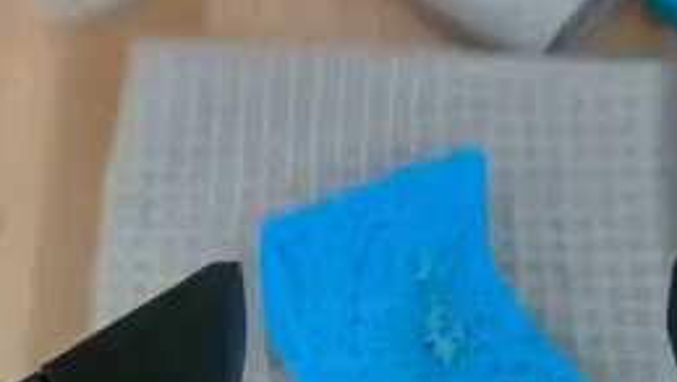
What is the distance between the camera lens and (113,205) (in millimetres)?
247

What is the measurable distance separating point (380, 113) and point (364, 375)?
75 millimetres

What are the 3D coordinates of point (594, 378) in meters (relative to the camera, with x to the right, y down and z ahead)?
(0.069, 0.050, 0.226)

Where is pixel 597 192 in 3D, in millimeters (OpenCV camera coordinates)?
(73, 0, 236)

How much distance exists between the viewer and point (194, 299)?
3.70 inches

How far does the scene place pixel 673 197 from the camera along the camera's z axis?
234mm

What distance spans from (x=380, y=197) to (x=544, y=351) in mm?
58

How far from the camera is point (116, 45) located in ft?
0.921

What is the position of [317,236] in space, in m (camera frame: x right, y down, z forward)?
(-0.005, 0.012, 0.224)

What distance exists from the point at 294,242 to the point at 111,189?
0.061 m

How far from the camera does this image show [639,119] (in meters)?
0.238

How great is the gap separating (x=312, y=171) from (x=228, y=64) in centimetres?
4.0

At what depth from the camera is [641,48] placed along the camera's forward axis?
268 millimetres

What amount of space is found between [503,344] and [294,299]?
5.5cm

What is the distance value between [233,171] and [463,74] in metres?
0.073

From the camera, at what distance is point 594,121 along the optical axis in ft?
0.788

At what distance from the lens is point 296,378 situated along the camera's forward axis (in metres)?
0.221

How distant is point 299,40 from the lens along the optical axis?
0.909 feet
